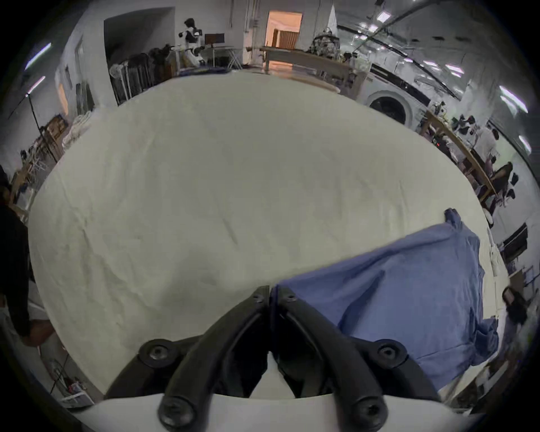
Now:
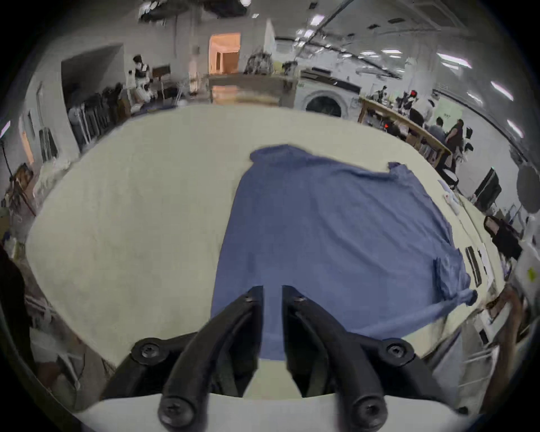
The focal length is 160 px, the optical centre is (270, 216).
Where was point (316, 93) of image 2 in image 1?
[384, 92]
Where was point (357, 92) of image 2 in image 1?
[425, 103]
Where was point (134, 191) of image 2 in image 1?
[152, 177]
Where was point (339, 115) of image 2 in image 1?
[403, 122]
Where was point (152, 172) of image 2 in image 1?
[182, 150]
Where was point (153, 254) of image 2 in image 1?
[167, 297]
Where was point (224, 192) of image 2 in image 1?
[289, 212]
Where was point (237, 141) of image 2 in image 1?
[306, 129]
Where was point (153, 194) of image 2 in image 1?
[178, 189]
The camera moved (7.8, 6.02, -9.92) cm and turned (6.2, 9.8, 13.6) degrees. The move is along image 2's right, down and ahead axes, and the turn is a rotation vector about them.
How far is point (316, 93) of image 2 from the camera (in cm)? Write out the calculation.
Match in image 1: (384, 92)
Lens distortion: too large to triangulate
Depth by eye ≈ 110.7 cm
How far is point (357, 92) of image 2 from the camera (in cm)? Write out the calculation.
Match in image 1: (425, 103)
Lens distortion: too large to triangulate
Depth by eye ≈ 102.9 cm
